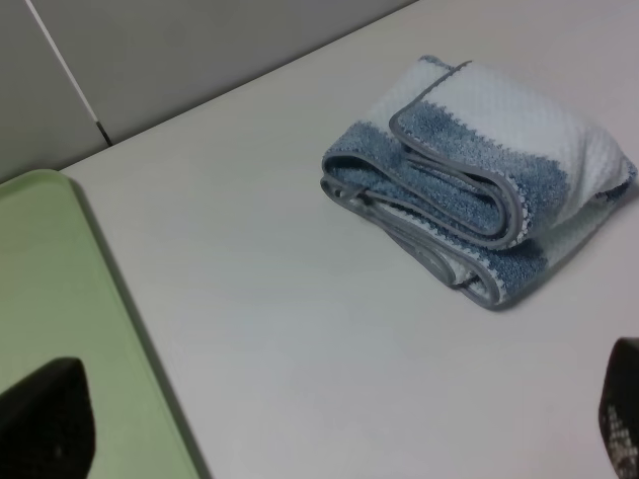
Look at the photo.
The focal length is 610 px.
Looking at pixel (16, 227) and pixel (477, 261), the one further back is pixel (16, 227).
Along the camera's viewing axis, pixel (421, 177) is 47.4 cm out.
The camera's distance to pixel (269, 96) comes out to 61.6 cm.
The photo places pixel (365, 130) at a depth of 50.4 cm.
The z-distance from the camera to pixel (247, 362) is 46.1 cm.
